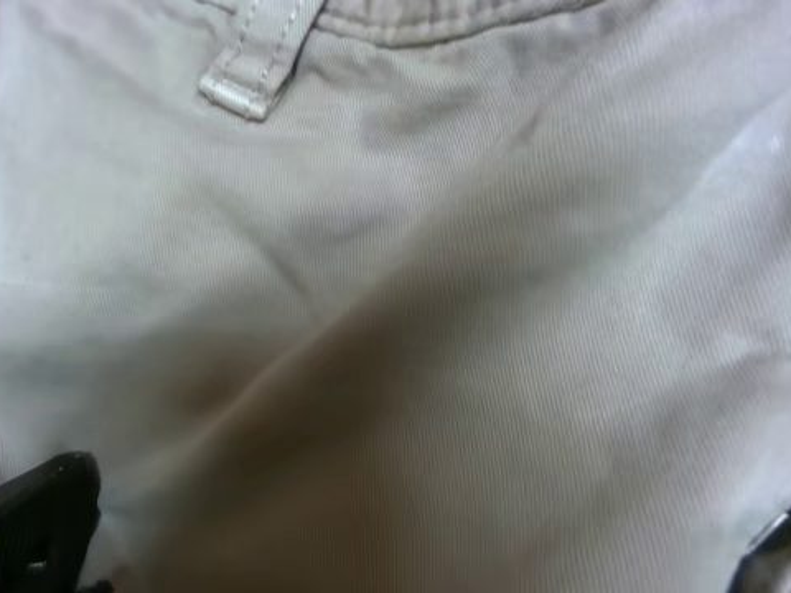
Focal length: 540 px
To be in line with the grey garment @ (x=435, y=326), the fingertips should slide 1.6 centimetres right.
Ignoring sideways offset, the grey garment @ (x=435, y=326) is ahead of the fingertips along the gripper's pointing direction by 1.5 centimetres.
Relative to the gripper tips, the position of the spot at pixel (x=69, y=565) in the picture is lower.
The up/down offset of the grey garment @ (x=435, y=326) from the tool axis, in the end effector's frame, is 2.4 centimetres up.
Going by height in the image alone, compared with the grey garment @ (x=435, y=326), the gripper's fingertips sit lower.
